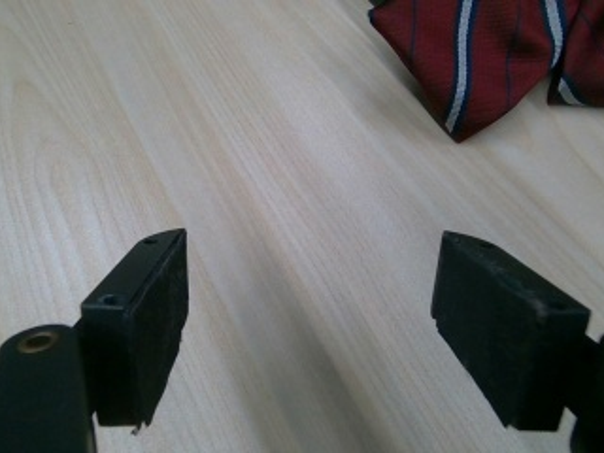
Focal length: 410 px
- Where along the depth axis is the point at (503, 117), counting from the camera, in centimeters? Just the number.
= 17.1
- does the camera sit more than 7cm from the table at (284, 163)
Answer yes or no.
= yes
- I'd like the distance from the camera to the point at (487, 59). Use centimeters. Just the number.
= 15.6
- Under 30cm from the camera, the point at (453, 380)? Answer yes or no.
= yes
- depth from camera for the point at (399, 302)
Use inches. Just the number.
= 5.6
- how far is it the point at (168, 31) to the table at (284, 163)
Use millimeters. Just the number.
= 88
